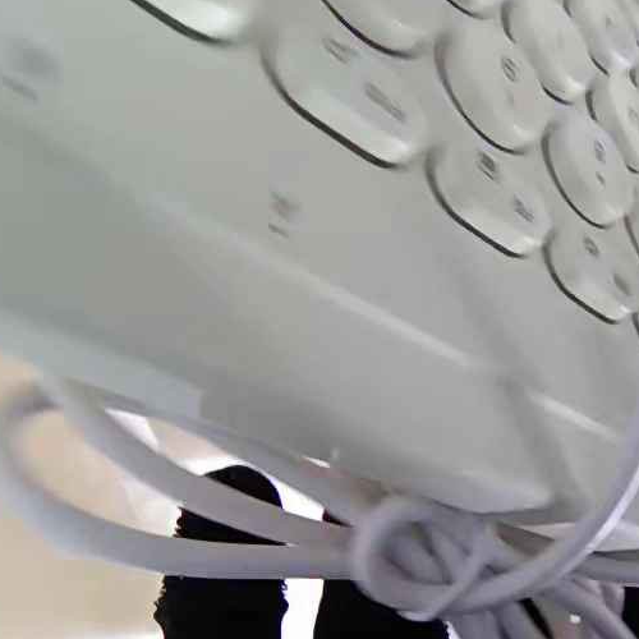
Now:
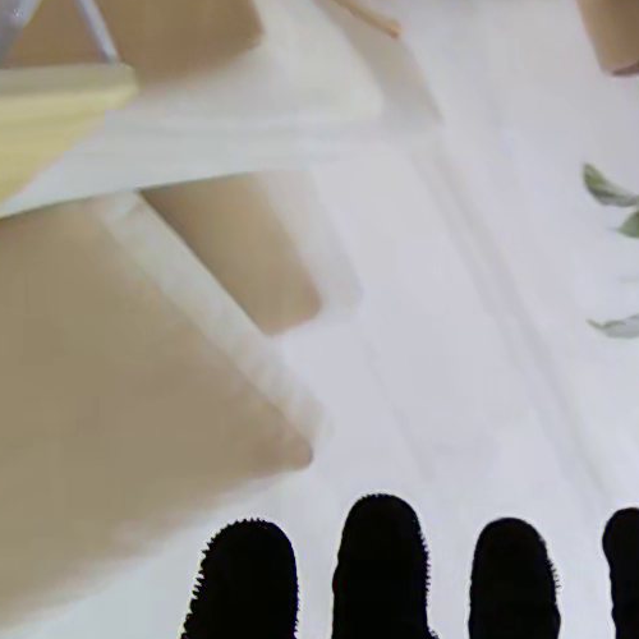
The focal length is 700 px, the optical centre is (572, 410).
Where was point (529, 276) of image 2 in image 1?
hidden
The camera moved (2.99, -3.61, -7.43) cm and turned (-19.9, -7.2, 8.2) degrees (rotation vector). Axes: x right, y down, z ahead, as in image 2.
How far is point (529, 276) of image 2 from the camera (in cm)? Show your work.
Match in image 1: hidden, so can't triangulate
Depth by eye ~ 76.4 cm
